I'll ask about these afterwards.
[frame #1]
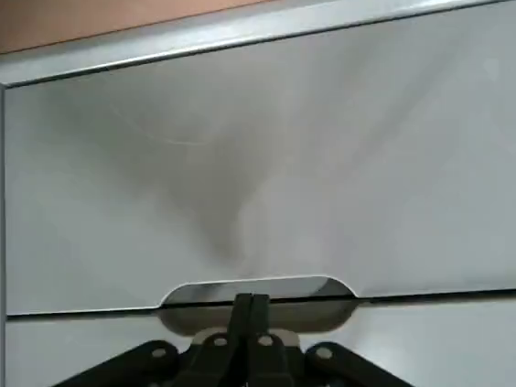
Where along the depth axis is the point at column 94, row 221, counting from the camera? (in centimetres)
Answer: 21.4 centimeters.
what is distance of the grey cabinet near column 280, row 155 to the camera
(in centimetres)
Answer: 19.3 centimeters.
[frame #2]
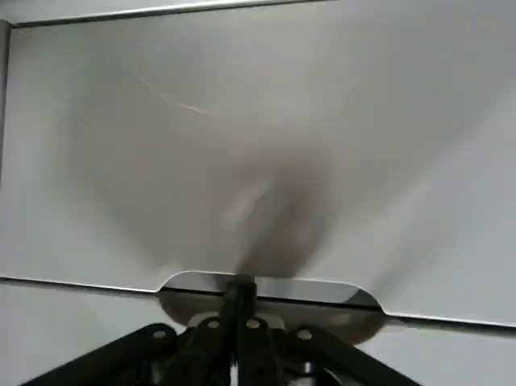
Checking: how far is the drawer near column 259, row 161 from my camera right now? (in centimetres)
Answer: 14.9 centimeters.
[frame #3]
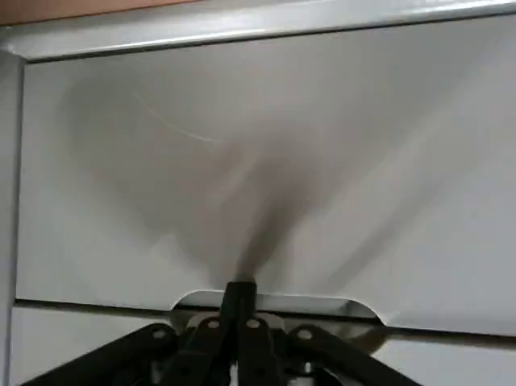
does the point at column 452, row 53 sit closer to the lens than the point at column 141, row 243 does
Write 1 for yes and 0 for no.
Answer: 1
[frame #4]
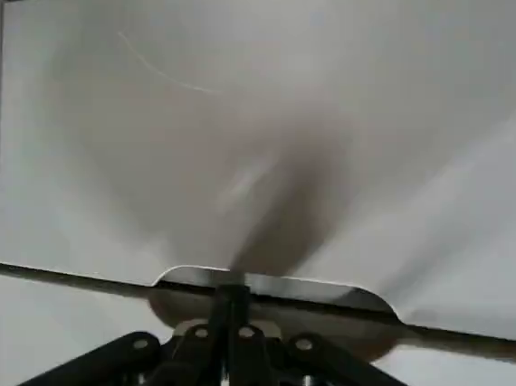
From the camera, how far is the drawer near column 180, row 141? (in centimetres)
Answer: 16.2 centimeters.
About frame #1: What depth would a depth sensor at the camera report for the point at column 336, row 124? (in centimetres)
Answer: 18.8 centimeters.
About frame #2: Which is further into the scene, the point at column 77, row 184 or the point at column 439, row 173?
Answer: The point at column 77, row 184.
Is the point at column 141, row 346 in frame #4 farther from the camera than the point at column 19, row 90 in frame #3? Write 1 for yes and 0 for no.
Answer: 0
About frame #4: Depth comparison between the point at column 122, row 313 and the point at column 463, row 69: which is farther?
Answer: The point at column 122, row 313.
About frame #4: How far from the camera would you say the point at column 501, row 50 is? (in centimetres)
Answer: 12.7 centimeters.
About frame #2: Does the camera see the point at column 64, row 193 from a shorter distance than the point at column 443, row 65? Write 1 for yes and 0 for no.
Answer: 0
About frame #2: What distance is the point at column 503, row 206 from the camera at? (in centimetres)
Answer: 12.8 centimeters.
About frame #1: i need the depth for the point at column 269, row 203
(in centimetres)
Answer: 19.2 centimeters.
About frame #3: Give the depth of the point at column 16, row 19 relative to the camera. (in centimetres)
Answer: 17.6 centimeters.
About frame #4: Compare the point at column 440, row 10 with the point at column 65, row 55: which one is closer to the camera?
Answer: The point at column 440, row 10.
